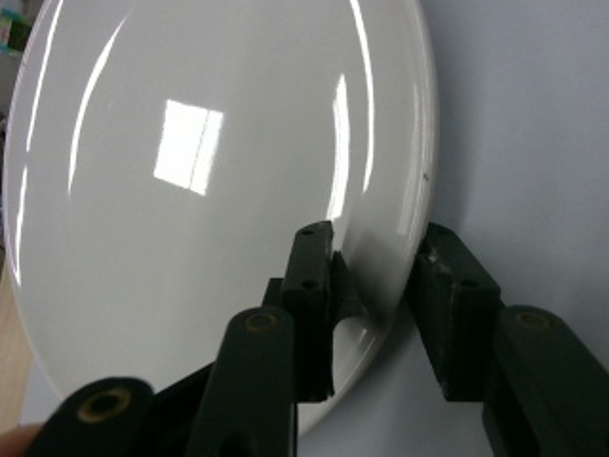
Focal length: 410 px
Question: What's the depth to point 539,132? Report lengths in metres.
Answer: 0.091 metres.

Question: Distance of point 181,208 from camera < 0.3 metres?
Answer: Yes.

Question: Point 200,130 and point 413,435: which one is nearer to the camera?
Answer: Point 413,435.

